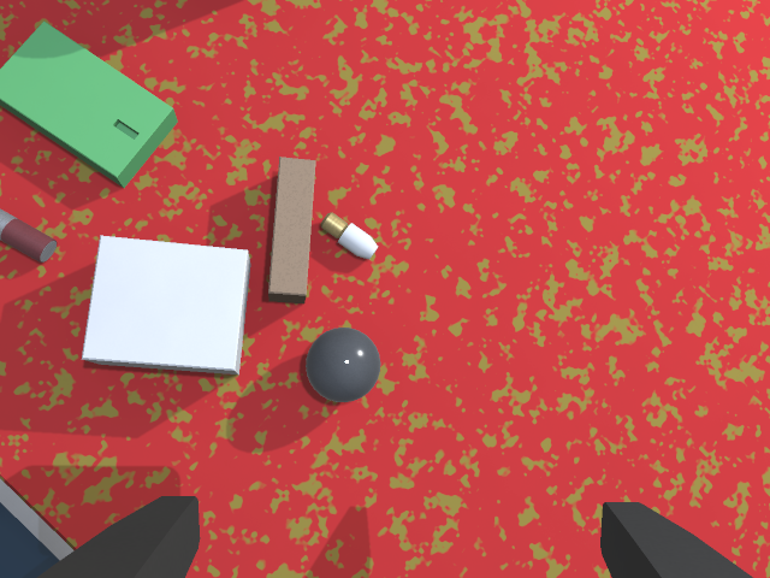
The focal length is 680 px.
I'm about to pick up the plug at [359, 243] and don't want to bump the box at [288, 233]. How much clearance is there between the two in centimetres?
0.6 cm.
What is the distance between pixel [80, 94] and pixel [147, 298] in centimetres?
12.4 cm.
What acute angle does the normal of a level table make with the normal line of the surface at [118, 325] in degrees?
0 deg.
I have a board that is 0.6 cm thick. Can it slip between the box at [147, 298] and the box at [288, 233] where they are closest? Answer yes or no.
Yes.
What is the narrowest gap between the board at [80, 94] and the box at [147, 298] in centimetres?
3.7 cm.
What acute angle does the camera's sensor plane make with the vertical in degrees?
76 deg.
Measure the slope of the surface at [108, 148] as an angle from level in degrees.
0 deg.
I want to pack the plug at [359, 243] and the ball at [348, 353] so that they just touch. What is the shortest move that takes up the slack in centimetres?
4.4 cm.
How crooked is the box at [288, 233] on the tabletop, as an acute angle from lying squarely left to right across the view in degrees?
87 deg.
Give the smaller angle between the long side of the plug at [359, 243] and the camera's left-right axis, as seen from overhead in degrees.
34 deg.
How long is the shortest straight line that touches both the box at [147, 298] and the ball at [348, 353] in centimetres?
3.5 cm.
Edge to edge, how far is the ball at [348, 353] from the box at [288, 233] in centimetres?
2.1 cm.
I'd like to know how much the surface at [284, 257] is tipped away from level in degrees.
0 deg.
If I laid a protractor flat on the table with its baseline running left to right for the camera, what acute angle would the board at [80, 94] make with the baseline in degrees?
33 deg.
